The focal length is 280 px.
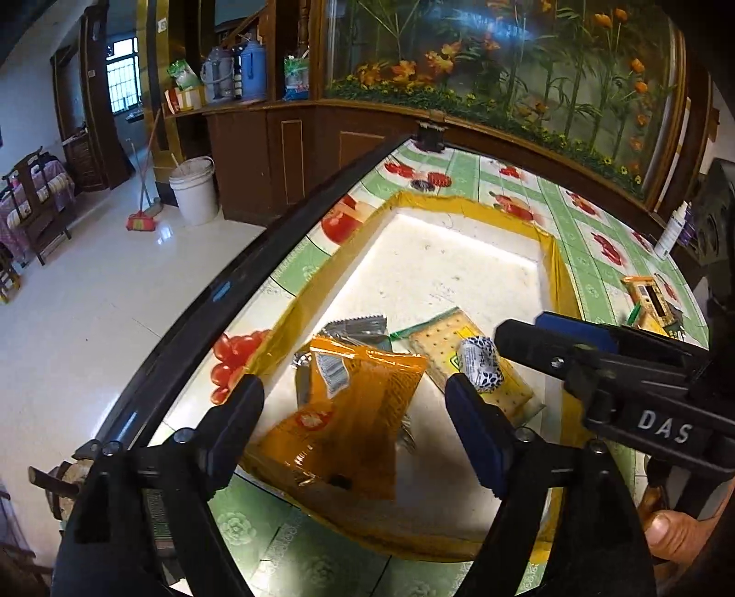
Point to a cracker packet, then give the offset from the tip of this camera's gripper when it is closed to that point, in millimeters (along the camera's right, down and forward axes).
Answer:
[440, 341], offset (57, -9, 47)

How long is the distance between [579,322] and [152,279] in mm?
1694

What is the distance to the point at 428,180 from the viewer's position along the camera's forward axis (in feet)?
1.314

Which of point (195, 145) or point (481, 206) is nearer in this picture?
point (481, 206)

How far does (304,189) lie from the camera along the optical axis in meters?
1.476

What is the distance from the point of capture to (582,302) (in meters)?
0.242

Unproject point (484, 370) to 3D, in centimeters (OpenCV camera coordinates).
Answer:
(7.4, 3.9, 14.5)

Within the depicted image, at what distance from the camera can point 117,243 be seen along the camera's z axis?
1.503 meters

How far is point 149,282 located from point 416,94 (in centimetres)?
164.8

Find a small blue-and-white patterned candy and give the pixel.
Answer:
(479, 365)

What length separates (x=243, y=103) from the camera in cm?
110.9

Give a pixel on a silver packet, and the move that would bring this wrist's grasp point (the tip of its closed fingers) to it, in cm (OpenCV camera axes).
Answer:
(356, 328), offset (0.2, -1.7, 6.2)

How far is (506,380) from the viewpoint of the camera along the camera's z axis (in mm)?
156

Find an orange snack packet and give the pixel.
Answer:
(349, 413)

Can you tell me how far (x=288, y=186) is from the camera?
1.418 metres

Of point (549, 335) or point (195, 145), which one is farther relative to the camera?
point (195, 145)

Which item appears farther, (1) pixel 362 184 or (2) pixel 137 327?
(2) pixel 137 327

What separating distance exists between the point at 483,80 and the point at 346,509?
1.433 metres

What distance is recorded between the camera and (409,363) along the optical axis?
0.446 ft

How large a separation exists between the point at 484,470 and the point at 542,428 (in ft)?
0.404

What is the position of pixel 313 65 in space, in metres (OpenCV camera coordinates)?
(-0.192, -1.118, 0.988)
